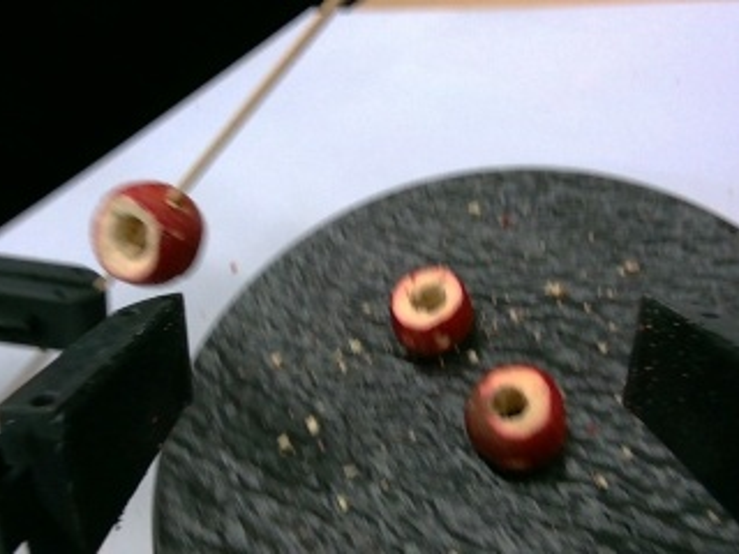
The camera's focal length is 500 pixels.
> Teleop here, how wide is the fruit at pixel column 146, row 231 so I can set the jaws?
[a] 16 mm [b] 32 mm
b
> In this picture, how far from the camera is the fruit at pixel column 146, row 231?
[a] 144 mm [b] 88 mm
a
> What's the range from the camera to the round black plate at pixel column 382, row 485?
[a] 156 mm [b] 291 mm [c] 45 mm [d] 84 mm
a
